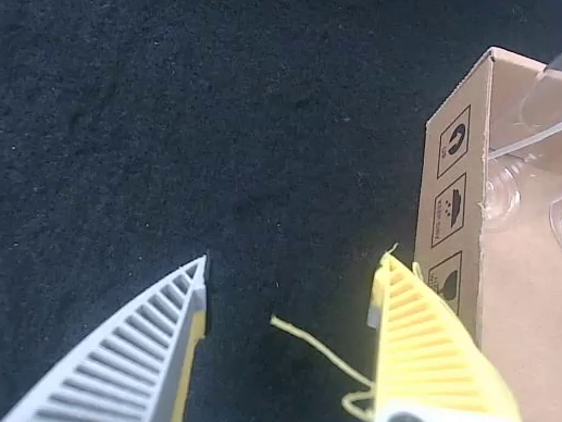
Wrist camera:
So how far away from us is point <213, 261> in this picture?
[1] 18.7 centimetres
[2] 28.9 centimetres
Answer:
1
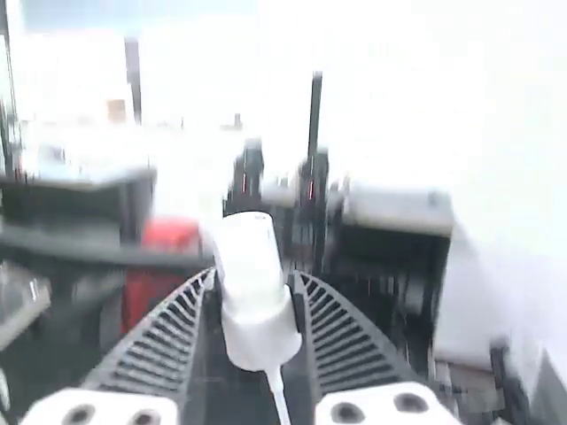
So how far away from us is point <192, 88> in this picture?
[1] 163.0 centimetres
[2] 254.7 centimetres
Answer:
2
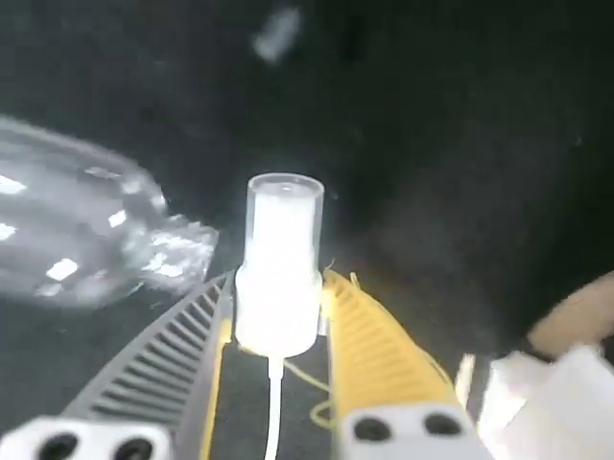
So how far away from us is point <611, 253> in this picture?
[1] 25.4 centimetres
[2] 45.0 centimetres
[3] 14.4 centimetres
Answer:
3
